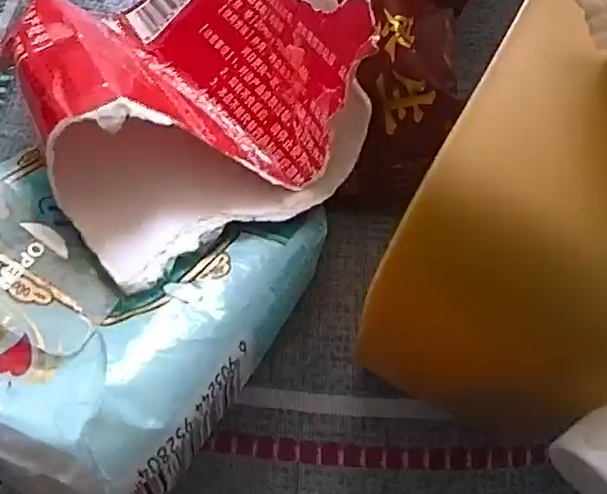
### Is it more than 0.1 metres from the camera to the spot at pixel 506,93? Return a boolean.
False

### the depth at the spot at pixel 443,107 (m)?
0.107

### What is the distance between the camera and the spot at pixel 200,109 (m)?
0.101

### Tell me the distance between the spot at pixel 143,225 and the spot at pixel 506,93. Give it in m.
0.058

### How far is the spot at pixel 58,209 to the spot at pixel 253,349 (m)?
0.040

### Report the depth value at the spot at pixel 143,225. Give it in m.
0.090

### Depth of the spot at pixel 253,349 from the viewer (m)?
0.097

